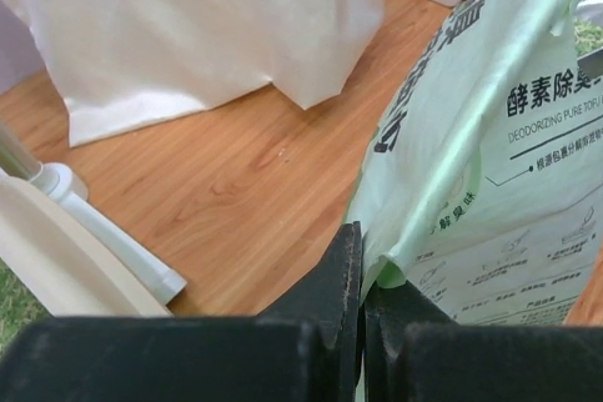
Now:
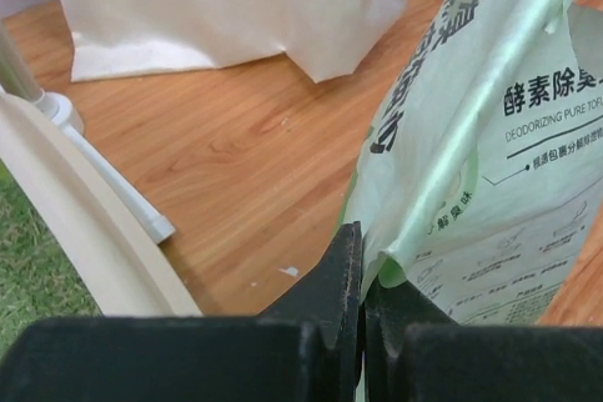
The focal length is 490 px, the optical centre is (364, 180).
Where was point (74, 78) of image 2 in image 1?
[72, 143]
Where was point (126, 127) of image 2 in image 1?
[128, 184]
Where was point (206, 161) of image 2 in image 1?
[209, 206]
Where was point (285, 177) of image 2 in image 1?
[289, 210]
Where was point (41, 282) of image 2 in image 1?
hidden
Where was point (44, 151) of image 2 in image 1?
[39, 232]
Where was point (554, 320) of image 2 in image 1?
[583, 316]
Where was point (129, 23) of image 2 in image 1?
[115, 80]
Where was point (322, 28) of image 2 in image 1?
[301, 55]
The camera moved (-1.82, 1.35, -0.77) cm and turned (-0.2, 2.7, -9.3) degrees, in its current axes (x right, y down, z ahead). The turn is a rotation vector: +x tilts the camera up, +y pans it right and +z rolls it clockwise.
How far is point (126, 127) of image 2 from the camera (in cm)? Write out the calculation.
Match in image 1: (128, 184)
Lens distortion: small
Corrected for the turn = (128, 184) rotated by (0.2, -2.7, 9.3) degrees = (102, 141)
Parallax in x = 102 - 126 = -24 px
Pixels from centre = 102 - 364 = -262 px
Depth = (focal length * move right - pixels from centre * move ahead) / parallax = (490 * (-1.82) - (-262) * (-0.77)) / (-24) = (-891.8 - 201.74) / (-24) = -1093.54 / (-24) = 45.6 cm
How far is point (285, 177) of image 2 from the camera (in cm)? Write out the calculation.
Match in image 1: (289, 210)
Lens distortion: small
Corrected for the turn = (289, 210) rotated by (0.2, -2.7, 9.3) degrees = (262, 194)
Parallax in x = 262 - 285 = -23 px
Pixels from centre = 262 - 364 = -102 px
Depth = (focal length * move right - pixels from centre * move ahead) / parallax = (490 * (-1.82) - (-102) * (-0.77)) / (-23) = (-891.8 - 78.54) / (-23) = -970.34 / (-23) = 42.2 cm
